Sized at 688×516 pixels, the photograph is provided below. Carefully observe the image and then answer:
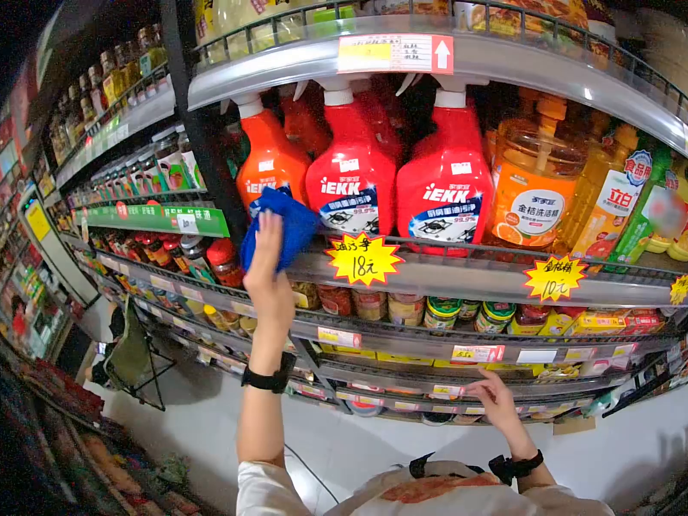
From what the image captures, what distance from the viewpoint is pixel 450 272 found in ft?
1.12

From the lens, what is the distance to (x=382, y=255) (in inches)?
13.81

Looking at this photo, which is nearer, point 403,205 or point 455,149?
point 455,149

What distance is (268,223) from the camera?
34.2 centimetres

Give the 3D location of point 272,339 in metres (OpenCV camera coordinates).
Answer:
(-0.095, 0.106, 0.326)

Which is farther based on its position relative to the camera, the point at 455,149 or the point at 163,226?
the point at 163,226

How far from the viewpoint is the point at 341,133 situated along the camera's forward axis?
0.28 m

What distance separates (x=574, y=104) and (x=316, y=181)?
344mm

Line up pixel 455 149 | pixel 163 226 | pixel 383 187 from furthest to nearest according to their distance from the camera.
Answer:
pixel 163 226 > pixel 383 187 > pixel 455 149

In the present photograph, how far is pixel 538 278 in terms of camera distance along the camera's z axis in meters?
0.29

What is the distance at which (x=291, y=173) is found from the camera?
33.1 cm

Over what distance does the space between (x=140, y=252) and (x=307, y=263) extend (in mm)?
657

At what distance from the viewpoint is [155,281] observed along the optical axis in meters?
0.66

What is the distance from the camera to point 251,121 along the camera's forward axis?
0.30 meters

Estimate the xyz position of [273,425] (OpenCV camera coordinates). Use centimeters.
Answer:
(-10.9, 24.2, 32.0)

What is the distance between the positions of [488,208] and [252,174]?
310 mm

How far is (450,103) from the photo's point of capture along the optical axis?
0.730ft

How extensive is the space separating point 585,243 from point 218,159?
20.68 inches

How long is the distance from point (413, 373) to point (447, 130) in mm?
634

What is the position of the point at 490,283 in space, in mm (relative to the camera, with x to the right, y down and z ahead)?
(208, 38, 336)

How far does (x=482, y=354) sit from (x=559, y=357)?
0.20 m

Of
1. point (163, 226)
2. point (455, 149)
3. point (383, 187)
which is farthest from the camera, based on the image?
point (163, 226)

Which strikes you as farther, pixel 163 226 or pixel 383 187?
pixel 163 226
